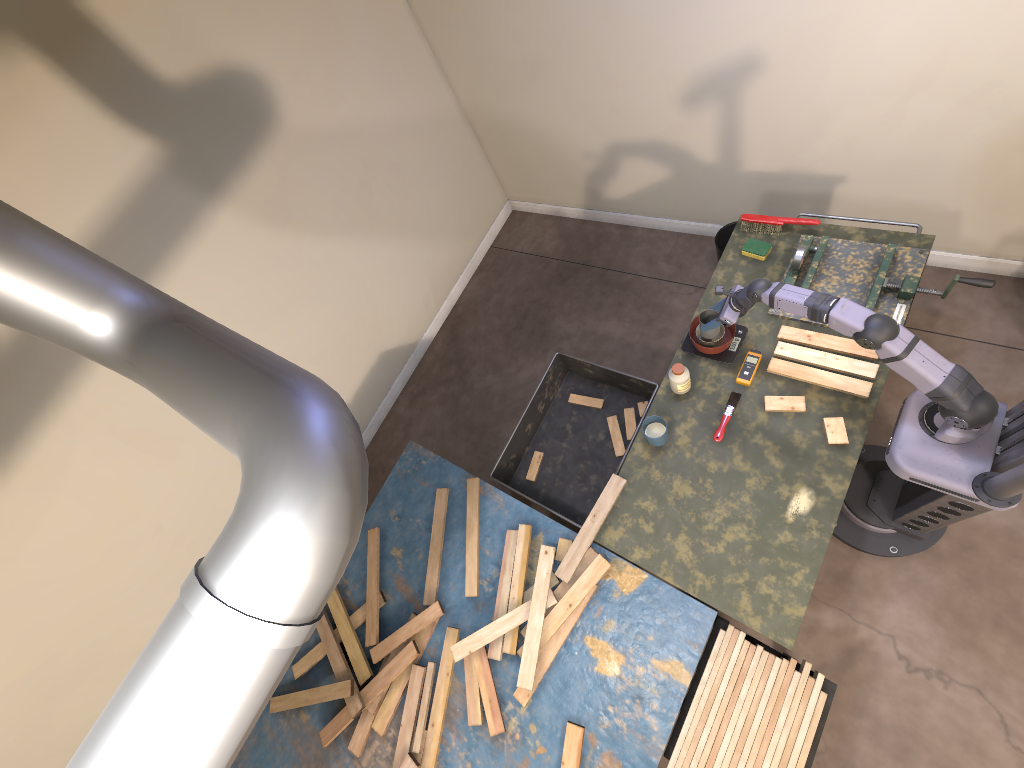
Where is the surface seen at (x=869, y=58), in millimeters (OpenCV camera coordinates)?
(1346, -1226, 1661)

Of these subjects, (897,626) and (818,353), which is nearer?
(818,353)

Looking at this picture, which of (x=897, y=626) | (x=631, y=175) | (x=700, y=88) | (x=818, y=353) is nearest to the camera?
(x=818, y=353)

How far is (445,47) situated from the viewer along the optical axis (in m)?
2.57

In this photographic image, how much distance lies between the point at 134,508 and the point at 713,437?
2.65 m

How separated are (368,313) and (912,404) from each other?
105.65 inches

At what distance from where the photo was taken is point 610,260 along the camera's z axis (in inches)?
121.05

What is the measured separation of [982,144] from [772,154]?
74.1 centimetres

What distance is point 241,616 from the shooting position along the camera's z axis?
0.46m

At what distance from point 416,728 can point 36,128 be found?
2.46 m

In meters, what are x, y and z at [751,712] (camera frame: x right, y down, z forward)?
(0.685, 0.939, 1.261)

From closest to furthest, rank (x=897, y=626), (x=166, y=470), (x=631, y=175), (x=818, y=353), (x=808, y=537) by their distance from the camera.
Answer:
1. (x=808, y=537)
2. (x=818, y=353)
3. (x=897, y=626)
4. (x=166, y=470)
5. (x=631, y=175)

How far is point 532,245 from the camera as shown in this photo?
11.236 ft

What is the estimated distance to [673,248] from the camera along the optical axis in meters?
2.92

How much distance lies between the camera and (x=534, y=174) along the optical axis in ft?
10.43

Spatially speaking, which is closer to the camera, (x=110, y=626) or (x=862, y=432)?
(x=862, y=432)

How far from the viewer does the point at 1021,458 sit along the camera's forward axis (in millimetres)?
1047

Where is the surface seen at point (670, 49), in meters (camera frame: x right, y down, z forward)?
(0.711, -1.500, 1.978)

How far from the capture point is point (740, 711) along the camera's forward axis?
127.2 cm

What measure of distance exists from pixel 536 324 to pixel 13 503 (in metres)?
2.70

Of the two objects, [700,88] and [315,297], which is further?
[315,297]

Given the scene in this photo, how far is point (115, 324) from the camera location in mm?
669

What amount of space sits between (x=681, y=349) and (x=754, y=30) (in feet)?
4.29
